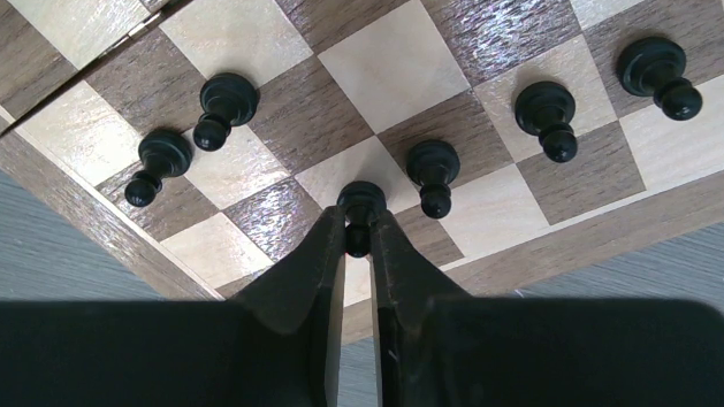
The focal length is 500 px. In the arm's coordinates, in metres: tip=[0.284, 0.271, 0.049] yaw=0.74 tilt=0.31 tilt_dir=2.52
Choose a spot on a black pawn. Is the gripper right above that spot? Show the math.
Black pawn: at (360, 201)
Spot straight below the gripper: (358, 197)
Error right in the image ≈ 0.001 m
Error up in the image ≈ 0.001 m
Image right, in the arm's axes = (cos(yaw), sin(yaw)) = (cos(0.74), sin(0.74)) = (0.738, 0.674)
Image up, in the arm's axes = (-sin(yaw), cos(yaw)) = (-0.674, 0.738)
Move = error right × image right + error up × image up = 0.001 × (0.738, 0.674) + 0.001 × (-0.674, 0.738) = (0.000, 0.001) m
New position = tip + move = (0.284, 0.271) + (0.000, 0.001) = (0.284, 0.272) m
Length of the move = √(0.000² + 0.001²) = 0.001 m
Lined up (within 0.02 m)? 0.001 < 0.02, so yes
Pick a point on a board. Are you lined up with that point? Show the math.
Board: at (644, 220)
Spot straight below the gripper: (358, 197)
Error right in the image ≈ 0.092 m
Error up in the image ≈ -0.008 m
Image right, in the arm's axes = (cos(yaw), sin(yaw)) = (cos(0.74), sin(0.74)) = (0.738, 0.674)
Image up, in the arm's axes = (-sin(yaw), cos(yaw)) = (-0.674, 0.738)
Move = error right × image right + error up × image up = 0.092 × (0.738, 0.674) + (-0.008) × (-0.674, 0.738) = (0.073, 0.056) m
New position = tip + move = (0.284, 0.271) + (0.073, 0.056) = (0.357, 0.327) m
Length of the move = √(0.073² + 0.056²) = 0.092 m
Lined up (within 0.02 m)? 0.092 ≥ 0.02, so no
